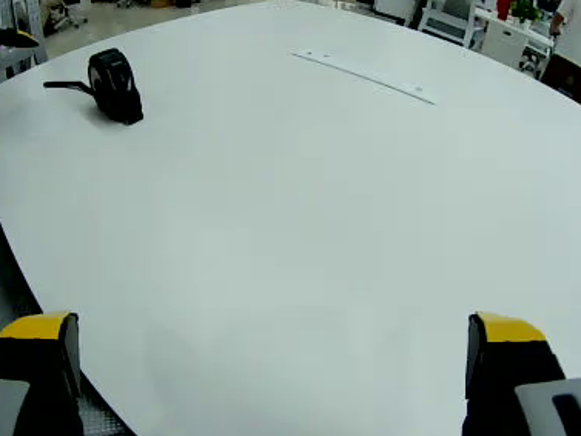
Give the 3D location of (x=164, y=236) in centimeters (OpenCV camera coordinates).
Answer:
(-10.9, 1.8, 26.9)

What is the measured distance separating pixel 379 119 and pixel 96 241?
40.0cm

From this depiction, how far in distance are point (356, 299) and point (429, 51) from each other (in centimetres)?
82.4

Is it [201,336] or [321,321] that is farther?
[321,321]

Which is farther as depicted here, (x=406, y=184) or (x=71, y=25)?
(x=71, y=25)

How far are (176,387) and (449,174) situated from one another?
368 mm

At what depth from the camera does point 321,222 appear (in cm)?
30.2

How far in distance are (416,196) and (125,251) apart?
296 mm

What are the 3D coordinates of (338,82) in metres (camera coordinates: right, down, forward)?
(0.087, -0.233, 0.530)

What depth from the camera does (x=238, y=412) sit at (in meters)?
0.18

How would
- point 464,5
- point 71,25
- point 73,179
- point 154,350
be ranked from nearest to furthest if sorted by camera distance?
point 154,350 < point 73,179 < point 464,5 < point 71,25

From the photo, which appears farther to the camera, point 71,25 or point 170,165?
point 71,25

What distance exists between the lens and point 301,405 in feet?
0.62

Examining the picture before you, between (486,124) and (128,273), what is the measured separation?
0.58m

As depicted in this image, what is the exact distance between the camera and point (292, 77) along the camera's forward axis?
20.69 inches

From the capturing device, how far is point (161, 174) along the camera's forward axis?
0.32 m

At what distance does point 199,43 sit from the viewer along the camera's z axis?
624 millimetres

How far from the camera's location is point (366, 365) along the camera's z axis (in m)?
0.21

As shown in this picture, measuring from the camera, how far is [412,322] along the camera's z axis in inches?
9.35

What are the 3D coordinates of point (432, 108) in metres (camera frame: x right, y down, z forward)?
(0.249, -0.179, 0.506)

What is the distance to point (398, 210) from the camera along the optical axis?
1.064ft

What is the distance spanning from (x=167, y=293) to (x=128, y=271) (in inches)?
1.54

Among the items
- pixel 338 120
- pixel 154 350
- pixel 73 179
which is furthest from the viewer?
pixel 338 120
